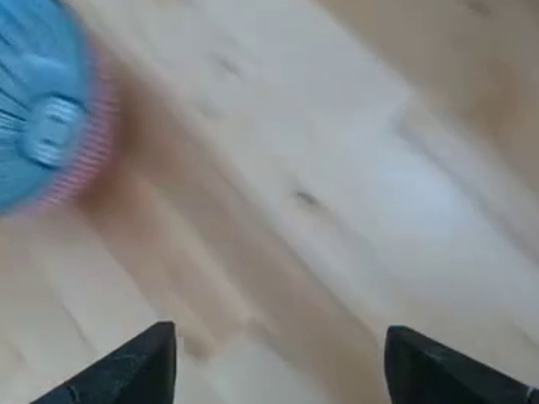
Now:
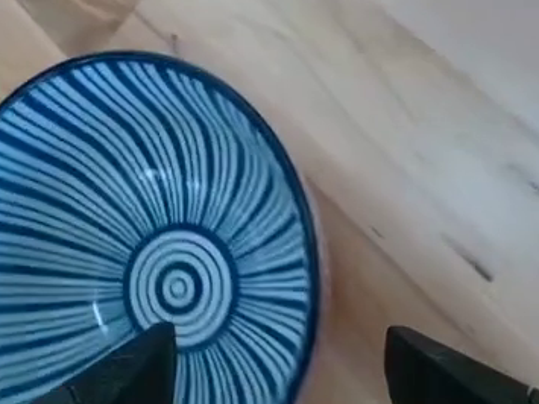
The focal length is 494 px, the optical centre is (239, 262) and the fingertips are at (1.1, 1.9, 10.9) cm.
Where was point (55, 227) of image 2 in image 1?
out of view
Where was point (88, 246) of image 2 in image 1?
out of view
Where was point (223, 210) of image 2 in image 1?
[74, 85]
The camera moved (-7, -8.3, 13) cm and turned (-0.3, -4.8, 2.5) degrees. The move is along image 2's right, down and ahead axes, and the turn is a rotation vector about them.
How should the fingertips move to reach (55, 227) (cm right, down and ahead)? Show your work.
Same point in image 1: out of view, so can't triangulate
Estimated depth ≈ 16.1 cm
Right of the camera = (x - centre x) × depth / focal length = (55 - 239) × 16.1 / 494 = -6.0 cm
Down from the camera = (y - centre y) × depth / focal length = (227 - 262) × 16.1 / 494 = -1.1 cm
Offset = (right, down, depth) - fingertips = (-6.0, -1.1, 16.1) - (1.1, 1.9, 10.9) = (-7.1, -3.0, 5.2) cm
Between the fingers? no
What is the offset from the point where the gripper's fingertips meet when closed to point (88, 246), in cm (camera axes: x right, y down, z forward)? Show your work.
Same point in image 1: out of view, so can't triangulate
Estimated depth ≈ 16.7 cm
Right of the camera = (x - centre x) × depth / focal length = (88 - 239) × 16.7 / 494 = -5.1 cm
Down from the camera = (y - centre y) × depth / focal length = (246 - 262) × 16.7 / 494 = -0.5 cm
Offset = (right, down, depth) - fingertips = (-5.1, -0.5, 16.7) - (1.1, 1.9, 10.9) = (-6.2, -2.4, 5.8) cm
Between the fingers? no
